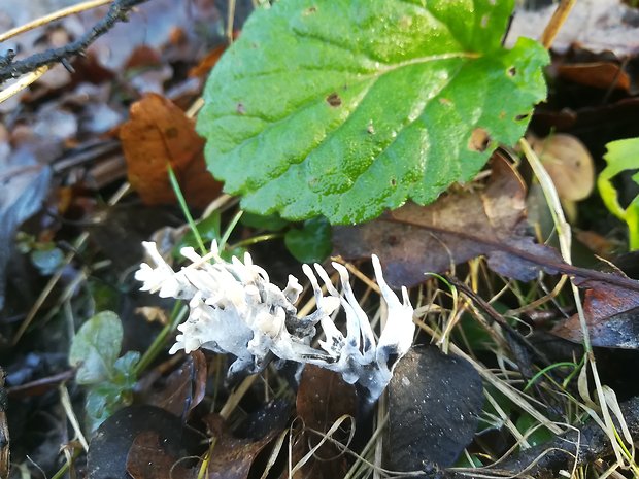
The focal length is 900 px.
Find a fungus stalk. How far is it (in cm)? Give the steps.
Location: (275, 318)
Endpoints: (135, 277), (409, 347)
Size in the image = sqrt((409 - 135)^2 + (347 - 277)^2) = 283 px
Physical size: about 5.5 cm
Distance = focal length * physical size / size in the image = 900 * 5.5 / 283 = 17.5 cm
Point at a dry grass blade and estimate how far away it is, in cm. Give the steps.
Location: (575, 291)
Endpoints: (523, 139), (618, 460)
Size in the image = sqrt((618 - 523)^2 + (460 - 139)^2) = 335 px
Physical size: about 7.9 cm
Distance = focal length * physical size / size in the image = 900 * 7.9 / 335 = 21.2 cm
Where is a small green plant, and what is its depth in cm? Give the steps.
Location: (103, 367)
Endpoints: (99, 313), (106, 417)
Size in the image = sqrt((106 - 99)^2 + (417 - 313)^2) = 104 px
Physical size: about 2.4 cm
Distance = focal length * physical size / size in the image = 900 * 2.4 / 104 = 20.8 cm
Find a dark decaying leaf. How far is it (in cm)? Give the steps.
Location: (450, 232)
Endpoints: (337, 250), (523, 217)
Size in the image = sqrt((523 - 337)^2 + (250 - 217)^2) = 189 px
Physical size: about 4.4 cm
Distance = focal length * physical size / size in the image = 900 * 4.4 / 189 = 21.0 cm
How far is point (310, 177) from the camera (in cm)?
20.2
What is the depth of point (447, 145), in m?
0.202
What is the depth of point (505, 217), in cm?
20.9
